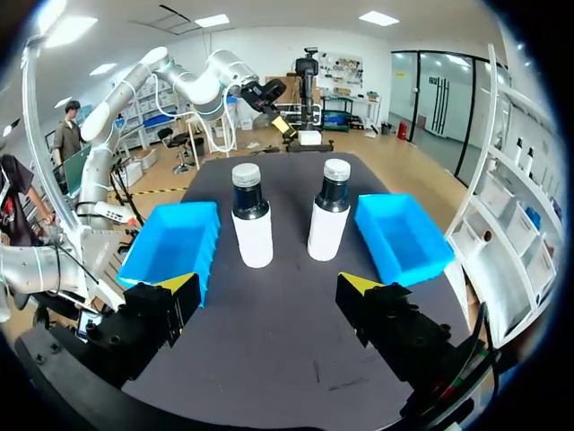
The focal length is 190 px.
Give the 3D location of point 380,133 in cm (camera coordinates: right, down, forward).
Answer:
(243.2, -179.5, 369.0)

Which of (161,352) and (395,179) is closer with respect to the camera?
(161,352)

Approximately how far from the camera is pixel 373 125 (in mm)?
3859

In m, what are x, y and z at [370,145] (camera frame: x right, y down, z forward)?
(1.724, -1.176, 3.025)

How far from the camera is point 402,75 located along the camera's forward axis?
2.832m

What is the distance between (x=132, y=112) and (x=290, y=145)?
423.0cm

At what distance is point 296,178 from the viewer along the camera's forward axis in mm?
631

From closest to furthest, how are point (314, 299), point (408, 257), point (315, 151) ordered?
point (314, 299)
point (408, 257)
point (315, 151)

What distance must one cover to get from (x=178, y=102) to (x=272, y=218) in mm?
4187

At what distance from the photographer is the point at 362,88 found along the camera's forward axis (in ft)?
11.573

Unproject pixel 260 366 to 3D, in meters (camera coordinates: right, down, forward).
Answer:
(-0.024, 0.237, 0.214)

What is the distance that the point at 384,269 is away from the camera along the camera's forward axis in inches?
12.07

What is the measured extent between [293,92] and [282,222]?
3.752 m

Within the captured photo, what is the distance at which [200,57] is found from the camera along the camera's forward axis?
2906mm

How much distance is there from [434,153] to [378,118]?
5.667 feet

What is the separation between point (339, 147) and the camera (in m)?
2.901

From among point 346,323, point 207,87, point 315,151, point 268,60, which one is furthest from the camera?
point 268,60

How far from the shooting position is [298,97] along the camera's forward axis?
3.351 metres

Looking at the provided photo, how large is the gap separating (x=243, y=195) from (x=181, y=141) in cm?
252.9

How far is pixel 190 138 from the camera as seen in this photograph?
2.154 meters

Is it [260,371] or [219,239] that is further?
[219,239]

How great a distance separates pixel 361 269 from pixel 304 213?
209 mm

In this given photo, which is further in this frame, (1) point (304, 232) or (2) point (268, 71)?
(2) point (268, 71)
